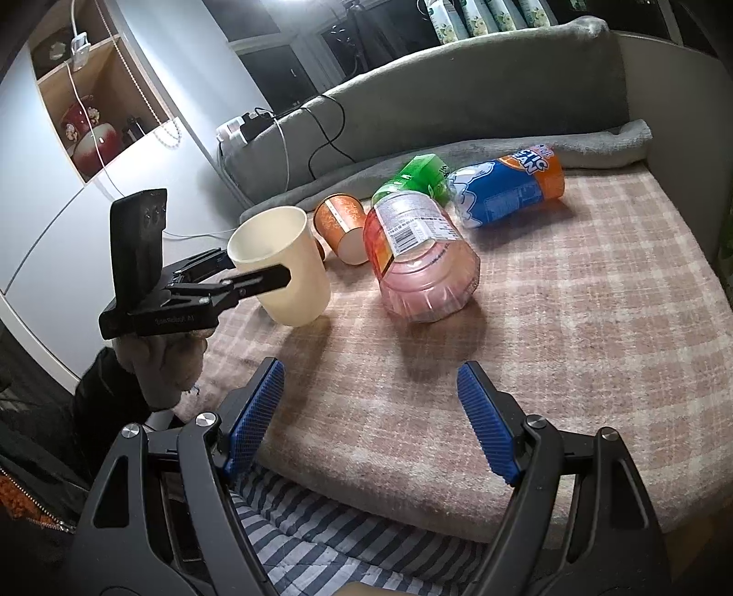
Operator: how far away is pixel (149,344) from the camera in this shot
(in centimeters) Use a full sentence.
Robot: Looking through the camera, pixel (149,344) is about 18.0 cm away.
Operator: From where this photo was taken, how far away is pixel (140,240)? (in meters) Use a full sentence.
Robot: In camera coordinates, pixel (140,240) has a depth of 0.149 m.
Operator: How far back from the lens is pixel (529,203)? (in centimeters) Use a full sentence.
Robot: Seen from the camera, pixel (529,203) lies at a depth of 24.9 cm.
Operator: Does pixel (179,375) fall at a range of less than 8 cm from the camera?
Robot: Nope.
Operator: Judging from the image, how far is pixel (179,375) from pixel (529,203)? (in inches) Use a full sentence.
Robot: Pixel (179,375) and pixel (529,203) are 15.0 in apart.
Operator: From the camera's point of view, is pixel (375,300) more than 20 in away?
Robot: Nope.
